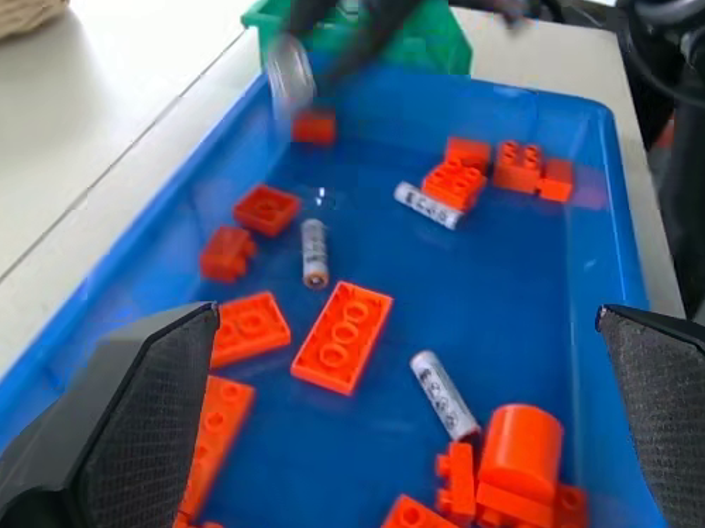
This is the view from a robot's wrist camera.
From the camera, how far is the point at 86,221?
roughly 333 millimetres
Tell me if the point at 659,10 is nearer to the camera than 700 millimetres. Yes or no?
yes
Is distance camera to the point at 28,231 smaller than 700 millimetres? Yes or no?
yes
Is the point at 236,482 nearer the camera than the point at 381,45 is? Yes or no?
yes
